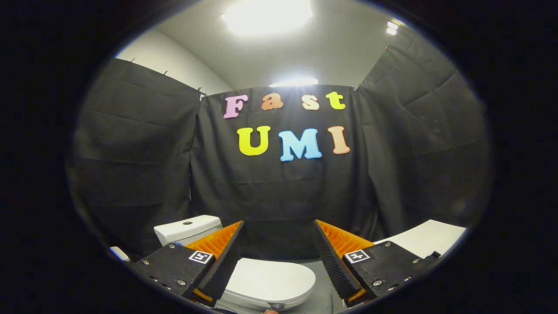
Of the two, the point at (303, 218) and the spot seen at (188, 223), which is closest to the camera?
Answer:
The spot seen at (188, 223)
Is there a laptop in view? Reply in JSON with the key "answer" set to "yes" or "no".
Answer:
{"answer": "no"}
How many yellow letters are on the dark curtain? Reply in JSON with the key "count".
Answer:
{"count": 2}
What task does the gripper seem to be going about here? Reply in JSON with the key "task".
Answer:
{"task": "approaching a white toilet, perhaps to lift its lid"}
